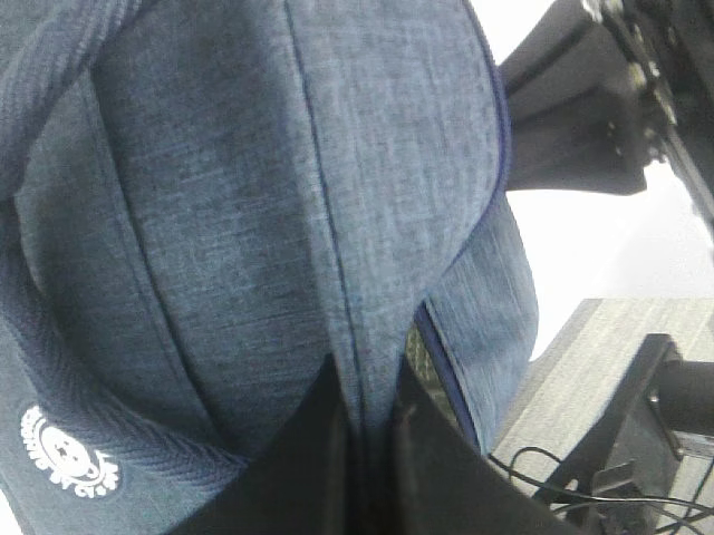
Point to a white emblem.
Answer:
(68, 450)

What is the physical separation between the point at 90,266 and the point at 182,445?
2.05 inches

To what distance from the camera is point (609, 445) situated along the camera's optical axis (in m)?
0.469

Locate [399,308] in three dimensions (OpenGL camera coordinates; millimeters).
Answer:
(7, -10, -96)

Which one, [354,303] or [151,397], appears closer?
[354,303]

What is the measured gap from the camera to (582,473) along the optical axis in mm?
474

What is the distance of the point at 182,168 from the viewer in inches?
5.14

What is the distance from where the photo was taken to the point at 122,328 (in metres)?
0.144

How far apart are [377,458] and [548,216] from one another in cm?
40.4

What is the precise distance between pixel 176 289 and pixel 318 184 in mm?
65

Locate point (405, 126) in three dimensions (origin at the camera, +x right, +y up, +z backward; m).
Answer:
(0.008, 0.023, -0.102)

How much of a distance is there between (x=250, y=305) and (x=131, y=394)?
4.5 cm

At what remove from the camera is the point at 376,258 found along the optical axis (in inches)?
3.67

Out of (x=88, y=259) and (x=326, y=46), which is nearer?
(x=326, y=46)

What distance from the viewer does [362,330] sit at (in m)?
0.091

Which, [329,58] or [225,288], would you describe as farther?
[225,288]

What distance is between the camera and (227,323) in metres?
0.136

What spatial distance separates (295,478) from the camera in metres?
0.073
